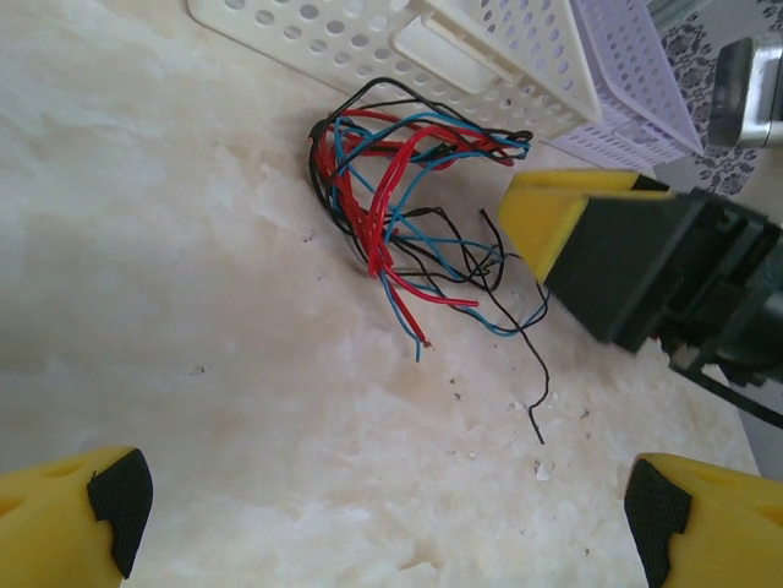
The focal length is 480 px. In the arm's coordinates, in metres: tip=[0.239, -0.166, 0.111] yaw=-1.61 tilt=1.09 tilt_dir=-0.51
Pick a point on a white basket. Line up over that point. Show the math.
White basket: pixel (504, 60)
Going straight down, the gripper lands at: (190, 496)
Offset right in the image ≈ 0.091 m
Offset up in the image ≈ 0.210 m
Image right, in the arm's axes = (cos(yaw), sin(yaw)) = (cos(-1.61), sin(-1.61)) = (-0.039, -0.999)
Image up, in the arm's axes = (-sin(yaw), cos(yaw)) = (0.999, -0.039)
Move = offset right * image right + offset up * image up = 0.091 * (-0.039, -0.999) + 0.210 * (0.999, -0.039) = (0.206, -0.099) m
Target = tip + move = (0.239, -0.166) + (0.206, -0.099) = (0.445, -0.265) m
Distance to move = sqrt(0.206^2 + (-0.099)^2) = 0.229 m
Already lined up (within 0.02 m)? 0.229 >= 0.02, so no
